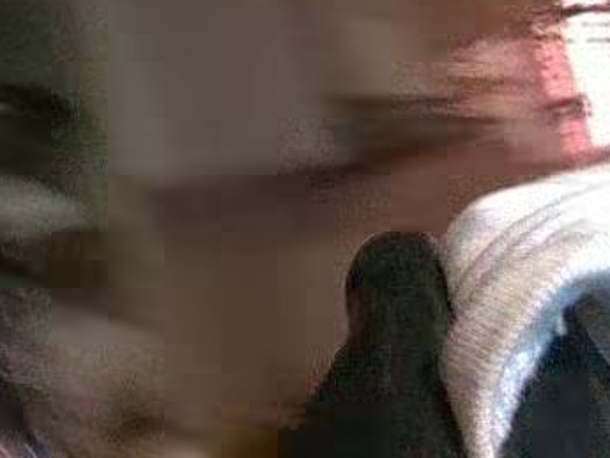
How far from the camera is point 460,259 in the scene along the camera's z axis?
0.254 ft

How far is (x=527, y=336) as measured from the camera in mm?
61

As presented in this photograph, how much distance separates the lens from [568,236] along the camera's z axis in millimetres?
67

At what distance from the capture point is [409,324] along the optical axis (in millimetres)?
68

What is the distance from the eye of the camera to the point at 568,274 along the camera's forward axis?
0.063 metres
